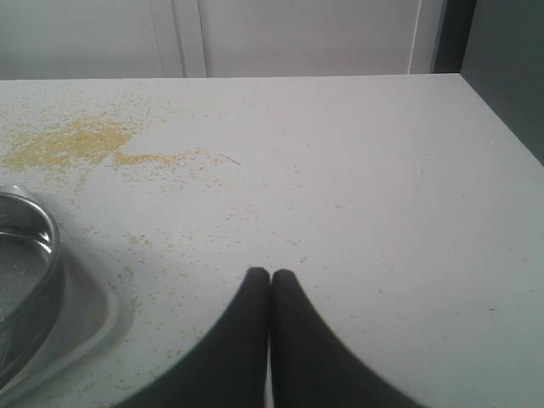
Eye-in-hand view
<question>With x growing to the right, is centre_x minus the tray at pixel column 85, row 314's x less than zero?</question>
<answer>No</answer>
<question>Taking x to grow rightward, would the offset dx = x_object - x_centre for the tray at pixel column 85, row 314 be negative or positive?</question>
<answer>Negative</answer>
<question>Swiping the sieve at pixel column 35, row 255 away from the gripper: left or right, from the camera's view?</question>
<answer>Left</answer>
